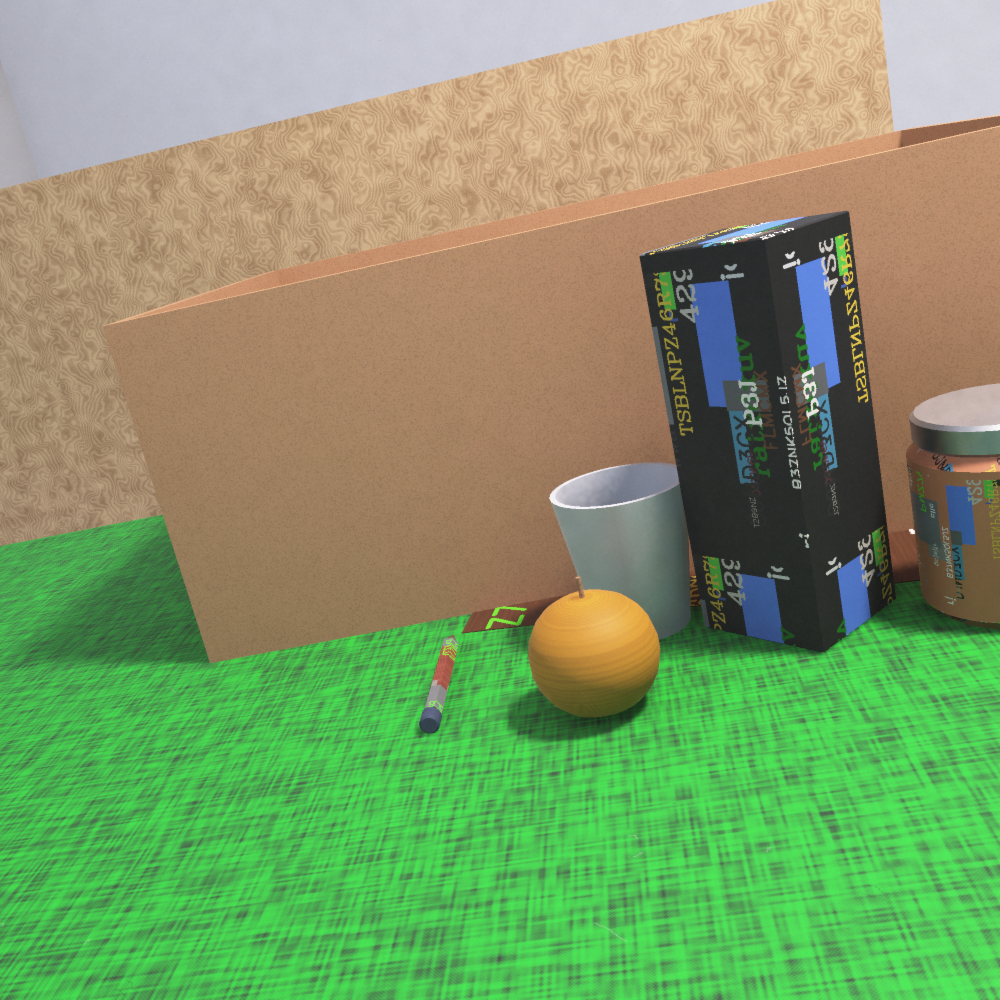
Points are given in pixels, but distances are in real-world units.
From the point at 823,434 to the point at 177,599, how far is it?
53.0 cm

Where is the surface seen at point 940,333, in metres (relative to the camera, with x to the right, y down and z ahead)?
(0.252, -0.095, 0.605)

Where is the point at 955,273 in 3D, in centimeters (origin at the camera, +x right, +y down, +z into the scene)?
(25.6, -12.7, 59.6)

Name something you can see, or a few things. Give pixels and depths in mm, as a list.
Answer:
- box (773, 427): 490 mm

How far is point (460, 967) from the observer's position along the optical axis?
1.179 ft

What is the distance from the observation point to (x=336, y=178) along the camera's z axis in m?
1.221

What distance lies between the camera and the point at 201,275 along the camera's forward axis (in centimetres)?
126.6

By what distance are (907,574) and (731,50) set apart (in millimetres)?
777

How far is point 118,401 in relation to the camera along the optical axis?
1.321m

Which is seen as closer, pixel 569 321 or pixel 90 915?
pixel 90 915

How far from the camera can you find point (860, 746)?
17.06 inches

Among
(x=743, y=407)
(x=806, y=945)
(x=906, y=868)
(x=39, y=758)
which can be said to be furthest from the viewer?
(x=39, y=758)

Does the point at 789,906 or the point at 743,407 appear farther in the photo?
the point at 743,407

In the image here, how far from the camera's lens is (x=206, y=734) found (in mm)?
579

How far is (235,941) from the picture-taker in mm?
400

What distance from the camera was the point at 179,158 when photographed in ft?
4.029

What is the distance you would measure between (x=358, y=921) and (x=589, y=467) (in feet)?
1.037

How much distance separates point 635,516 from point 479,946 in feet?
0.779
